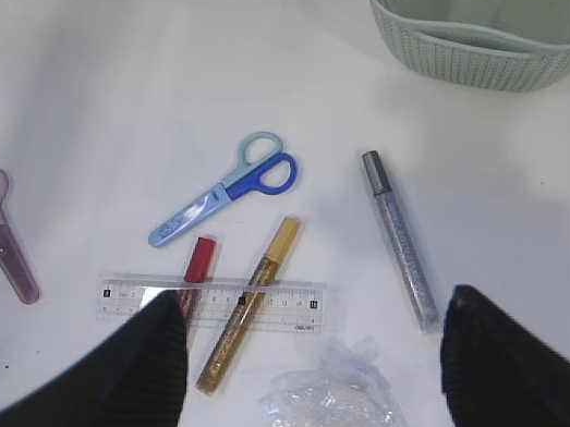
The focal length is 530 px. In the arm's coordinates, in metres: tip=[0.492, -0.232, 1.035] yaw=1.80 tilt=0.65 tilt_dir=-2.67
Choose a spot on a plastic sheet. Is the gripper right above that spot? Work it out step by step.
Plastic sheet: at (336, 409)
Going straight down, the gripper lands at: (369, 299)
Gap right in the picture ≈ -0.023 m
Gap up in the picture ≈ -0.070 m
Picture right, in the arm's axes = (cos(yaw), sin(yaw)) = (cos(1.80), sin(1.80)) = (-0.227, 0.974)
Picture up, in the arm's axes = (-sin(yaw), cos(yaw)) = (-0.974, -0.227)
Move = gap right × picture right + gap up × picture up = -0.023 × (-0.227, 0.974) + (-0.070) × (-0.974, -0.227) = (0.073, -0.007) m
Target = tip + move = (0.492, -0.232) + (0.073, -0.007) = (0.565, -0.239) m
Distance to move = √(0.073² + (-0.007)²) = 0.073 m
Lined up (within 0.02 m)? 0.073 ≥ 0.02, so no
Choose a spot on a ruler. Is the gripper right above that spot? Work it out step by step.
Ruler: at (210, 301)
Going straight down, the gripper lands at: (369, 299)
Gap right in the picture ≈ -0.110 m
Gap up in the picture ≈ 0.000 m
Picture right, in the arm's axes = (cos(yaw), sin(yaw)) = (cos(1.80), sin(1.80)) = (-0.227, 0.974)
Picture up, in the arm's axes = (-sin(yaw), cos(yaw)) = (-0.974, -0.227)
Move = gap right × picture right + gap up × picture up = -0.110 × (-0.227, 0.974) + 0.000 × (-0.974, -0.227) = (0.025, -0.107) m
Target = tip + move = (0.492, -0.232) + (0.025, -0.107) = (0.517, -0.339) m
Distance to move = √(0.025² + (-0.107)²) = 0.110 m
Lined up (within 0.02 m)? 0.110 ≥ 0.02, so no
